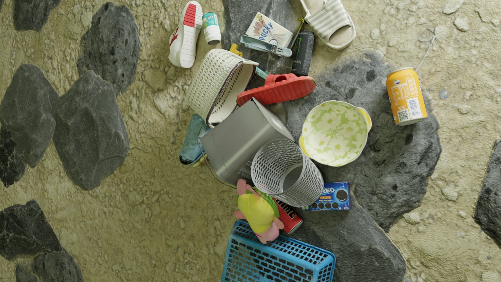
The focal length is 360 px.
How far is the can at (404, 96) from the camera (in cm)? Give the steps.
Opposite edges: (399, 68), (412, 123)
Real size across the line of sight ~ 14.9 cm
Apparent size = sqrt((412 - 399)**2 + (123 - 68)**2) = 57 px
Depth = focal length * real size / apparent size = 360 * 14.9 / 57 = 94.1 cm
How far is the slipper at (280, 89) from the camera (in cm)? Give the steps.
Opposite edges: (237, 96), (315, 83)
Real size across the line of sight ~ 24.3 cm
Apparent size = sqrt((315 - 237)**2 + (96 - 83)**2) = 79 px
Depth = focal length * real size / apparent size = 360 * 24.3 / 79 = 110.7 cm
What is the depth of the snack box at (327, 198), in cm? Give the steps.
Opposite edges: (301, 208), (350, 206)
Real size across the line of sight ~ 14.6 cm
Apparent size = sqrt((350 - 301)**2 + (208 - 206)**2) = 49 px
Depth = focal length * real size / apparent size = 360 * 14.6 / 49 = 107.3 cm
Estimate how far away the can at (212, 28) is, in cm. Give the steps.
Opposite edges: (207, 12), (214, 45)
Real size across the line of sight ~ 11.5 cm
Apparent size = sqrt((214 - 207)**2 + (45 - 12)**2) = 34 px
Depth = focal length * real size / apparent size = 360 * 11.5 / 34 = 121.8 cm
